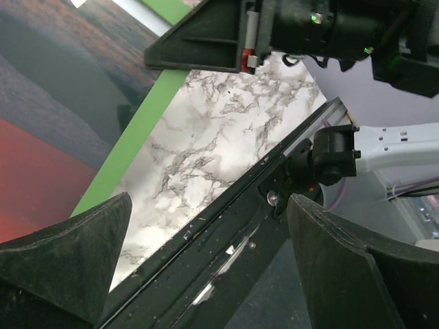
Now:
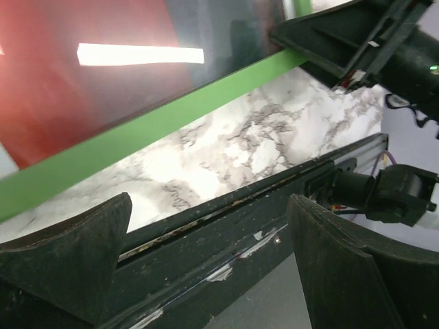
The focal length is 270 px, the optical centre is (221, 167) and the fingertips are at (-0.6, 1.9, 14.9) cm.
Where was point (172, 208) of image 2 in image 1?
[131, 265]
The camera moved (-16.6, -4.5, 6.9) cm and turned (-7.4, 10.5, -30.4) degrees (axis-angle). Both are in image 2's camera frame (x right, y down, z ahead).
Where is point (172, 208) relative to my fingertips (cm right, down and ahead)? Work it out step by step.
Match in image 1: (131, 265)
Lens distortion: small
Without the rotation = (131, 265) rotated by (7.4, -10.5, 30.4) degrees = (45, 160)
Disparity in x = 45 - 172 = -127 px
Pixels from centre = 45 - 221 = -176 px
Depth = (focal length · move right - pixels from centre · move ahead) / disparity = (270 · (-16.6) - (-176) · 6.9) / (-127) = (-4482 - (-1214.4)) / (-127) = -3267.6 / (-127) = 25.7 cm
Right of the camera = (x - centre x) · depth / focal length = (172 - 221) · 25.7 / 270 = -4.7 cm
Down from the camera = (y - centre y) · depth / focal length = (208 - 167) · 25.7 / 270 = 3.9 cm
Offset = (right, down, depth) - fingertips = (-4.7, 3.9, 25.7) - (-0.6, 1.9, 14.9) = (-4.1, 2.0, 10.8) cm
Between the fingers? no
